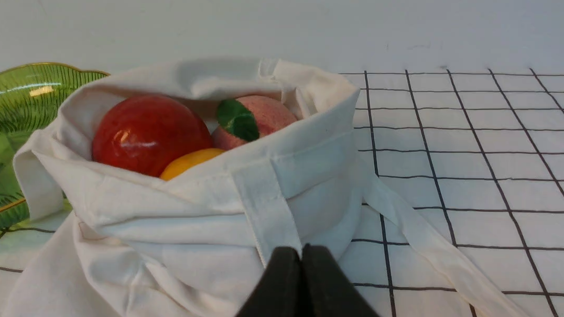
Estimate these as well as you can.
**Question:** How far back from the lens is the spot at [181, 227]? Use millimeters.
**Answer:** 258

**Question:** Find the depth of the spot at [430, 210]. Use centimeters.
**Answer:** 37.5

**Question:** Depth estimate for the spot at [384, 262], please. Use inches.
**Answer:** 12.9

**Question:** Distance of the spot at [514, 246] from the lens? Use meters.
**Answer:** 0.344

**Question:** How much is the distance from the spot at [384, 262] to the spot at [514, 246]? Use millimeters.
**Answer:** 97

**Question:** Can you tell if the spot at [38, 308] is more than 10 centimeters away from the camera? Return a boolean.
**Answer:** True

